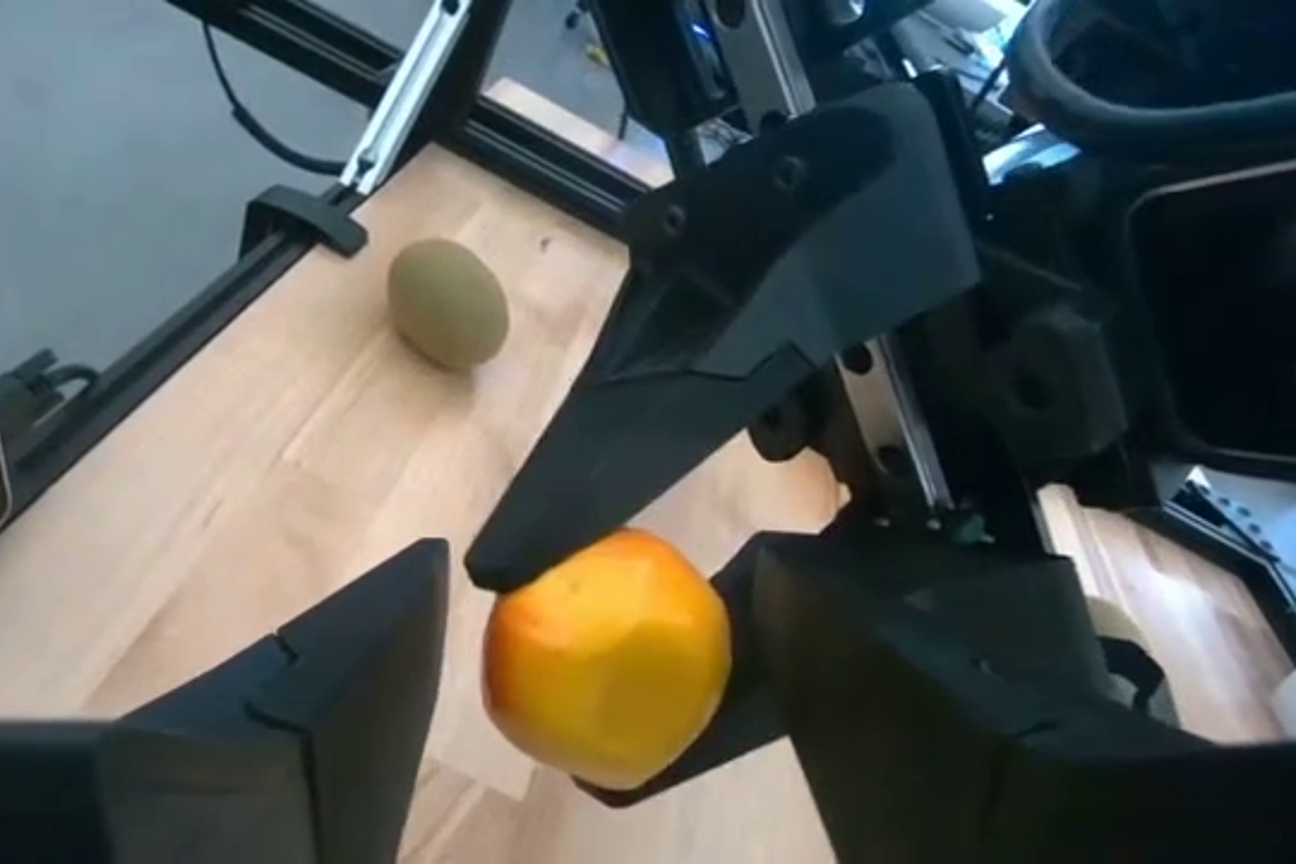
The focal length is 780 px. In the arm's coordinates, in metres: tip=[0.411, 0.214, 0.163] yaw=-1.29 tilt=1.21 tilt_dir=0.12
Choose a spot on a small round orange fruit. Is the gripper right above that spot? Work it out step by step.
Small round orange fruit: pixel (606, 654)
Spot straight below the gripper: (621, 569)
Offset right in the image ≈ -0.009 m
Offset up in the image ≈ -0.021 m
Image right, in the arm's axes = (cos(yaw), sin(yaw)) = (cos(-1.29), sin(-1.29)) = (0.277, -0.961)
Image up, in the arm's axes = (-sin(yaw), cos(yaw)) = (0.961, 0.277)
Move = offset right × image right + offset up × image up = -0.009 × (0.277, -0.961) + (-0.021) × (0.961, 0.277) = (-0.023, 0.003) m
Goal = tip + move = (0.411, 0.214) + (-0.023, 0.003) = (0.388, 0.217) m
Length of the move = √((-0.023)² + 0.003²) = 0.023 m
Lined up (within 0.02 m)? 0.023 ≥ 0.02, so no
